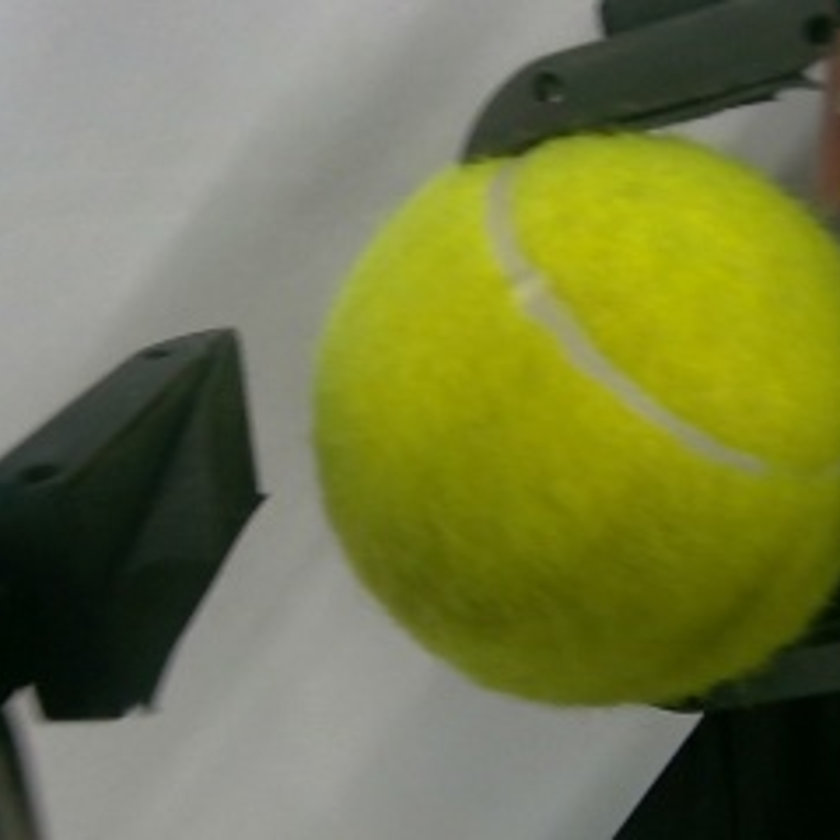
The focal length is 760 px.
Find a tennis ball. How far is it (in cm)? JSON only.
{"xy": [600, 404], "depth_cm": 7.7}
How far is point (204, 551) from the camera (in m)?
0.092
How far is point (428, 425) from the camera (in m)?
0.082
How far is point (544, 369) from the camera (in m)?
0.079
